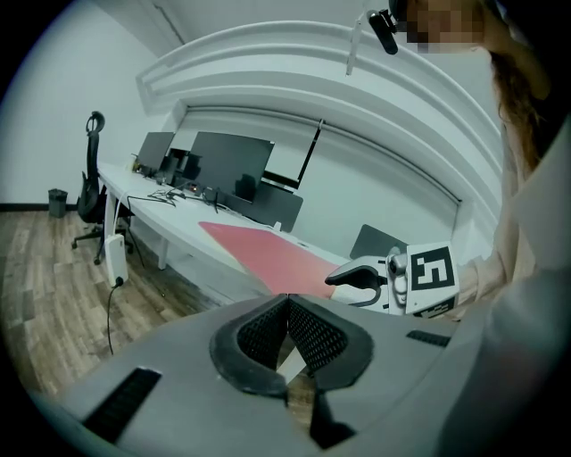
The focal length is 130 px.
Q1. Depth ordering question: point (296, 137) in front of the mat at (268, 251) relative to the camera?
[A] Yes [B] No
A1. B

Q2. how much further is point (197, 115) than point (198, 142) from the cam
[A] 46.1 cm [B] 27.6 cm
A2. A

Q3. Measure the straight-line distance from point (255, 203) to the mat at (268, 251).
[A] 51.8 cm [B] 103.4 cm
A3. A

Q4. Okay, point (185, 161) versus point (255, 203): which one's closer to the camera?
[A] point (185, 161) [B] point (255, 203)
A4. B

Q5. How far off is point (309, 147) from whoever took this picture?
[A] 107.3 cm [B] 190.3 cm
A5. A

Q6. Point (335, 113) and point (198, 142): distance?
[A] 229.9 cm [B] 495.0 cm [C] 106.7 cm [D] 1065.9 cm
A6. C

